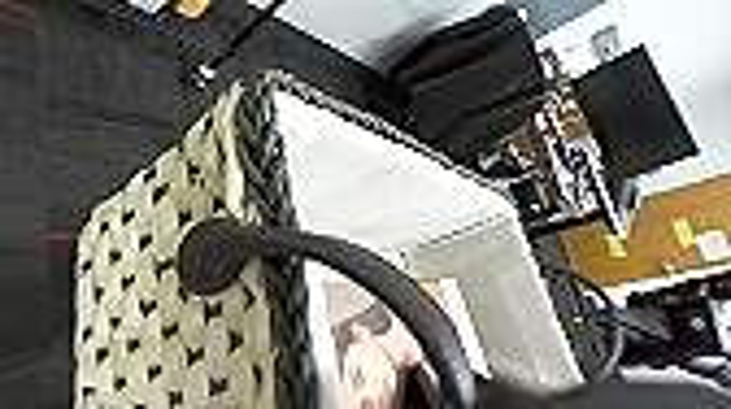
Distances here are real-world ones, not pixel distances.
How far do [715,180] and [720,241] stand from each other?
0.606 metres

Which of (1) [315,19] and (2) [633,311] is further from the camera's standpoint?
(1) [315,19]

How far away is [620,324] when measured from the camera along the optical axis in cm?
36.1

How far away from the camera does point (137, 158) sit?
1082 millimetres

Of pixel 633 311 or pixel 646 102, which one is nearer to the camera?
pixel 633 311

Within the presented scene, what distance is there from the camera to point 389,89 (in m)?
2.277

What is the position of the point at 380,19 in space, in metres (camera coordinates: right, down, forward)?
(0.093, -0.896, 1.781)

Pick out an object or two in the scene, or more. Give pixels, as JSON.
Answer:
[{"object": "basket", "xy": [163, 315]}]

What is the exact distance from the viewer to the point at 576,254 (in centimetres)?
455.8

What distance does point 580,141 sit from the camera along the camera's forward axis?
7.368ft

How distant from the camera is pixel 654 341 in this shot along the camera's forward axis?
36.1 centimetres

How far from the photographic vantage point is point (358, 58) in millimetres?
2012

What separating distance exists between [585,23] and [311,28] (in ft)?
5.041

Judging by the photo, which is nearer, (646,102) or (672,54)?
(646,102)

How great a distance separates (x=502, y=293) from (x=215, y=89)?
50.51 inches

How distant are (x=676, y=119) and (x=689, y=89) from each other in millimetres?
2399

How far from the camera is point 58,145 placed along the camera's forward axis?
938mm

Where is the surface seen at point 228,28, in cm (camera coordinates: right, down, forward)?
(-52.0, -73.7, 153.1)
